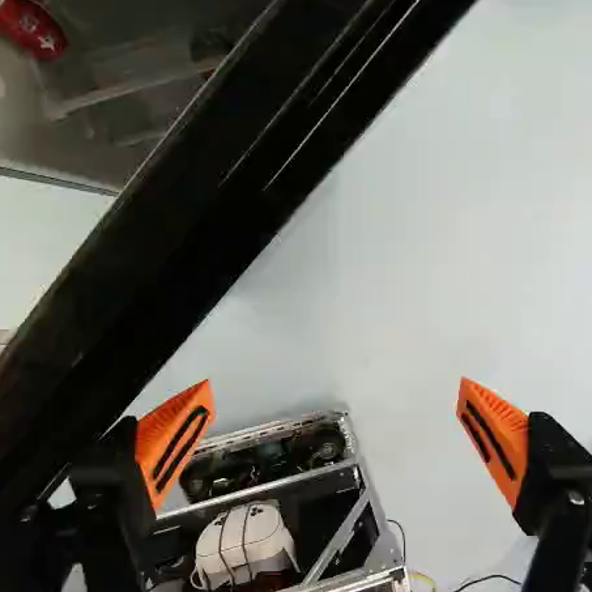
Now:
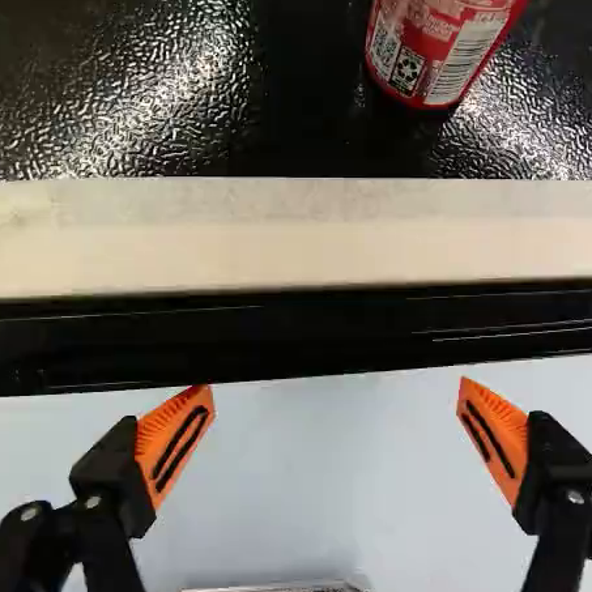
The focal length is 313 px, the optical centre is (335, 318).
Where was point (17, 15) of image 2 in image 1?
out of view
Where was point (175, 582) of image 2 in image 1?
hidden
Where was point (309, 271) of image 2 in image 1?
out of view
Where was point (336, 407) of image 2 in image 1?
[285, 260]
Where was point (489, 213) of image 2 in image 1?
out of view
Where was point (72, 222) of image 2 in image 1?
out of view
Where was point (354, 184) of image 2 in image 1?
out of view
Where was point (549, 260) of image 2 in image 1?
out of view
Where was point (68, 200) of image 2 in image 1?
out of view
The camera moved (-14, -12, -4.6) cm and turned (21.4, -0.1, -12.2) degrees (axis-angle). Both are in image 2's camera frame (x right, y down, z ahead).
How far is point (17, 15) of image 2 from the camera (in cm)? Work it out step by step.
Match in image 1: out of view, so can't triangulate
Estimated depth ≈ 13.1 cm
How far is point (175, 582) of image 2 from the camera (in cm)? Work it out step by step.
Match in image 1: hidden, so can't triangulate
Estimated depth ≈ 83.3 cm
